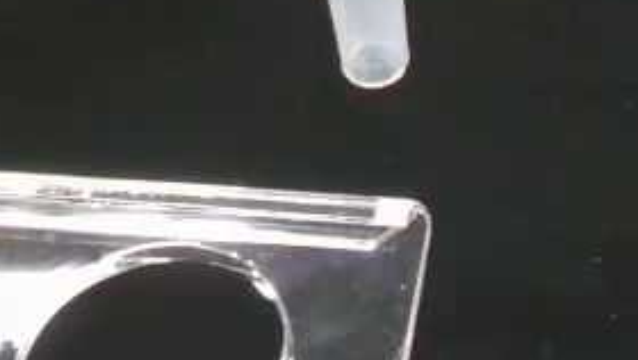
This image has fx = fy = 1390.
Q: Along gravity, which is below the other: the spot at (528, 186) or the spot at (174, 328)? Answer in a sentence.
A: It's the spot at (528, 186).
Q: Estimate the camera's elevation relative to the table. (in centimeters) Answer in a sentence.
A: It's 37.2 centimetres up.
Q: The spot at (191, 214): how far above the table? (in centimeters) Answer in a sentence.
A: Its height is 18.6 centimetres.
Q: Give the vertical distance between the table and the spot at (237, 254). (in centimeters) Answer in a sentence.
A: It's 18.5 centimetres up.
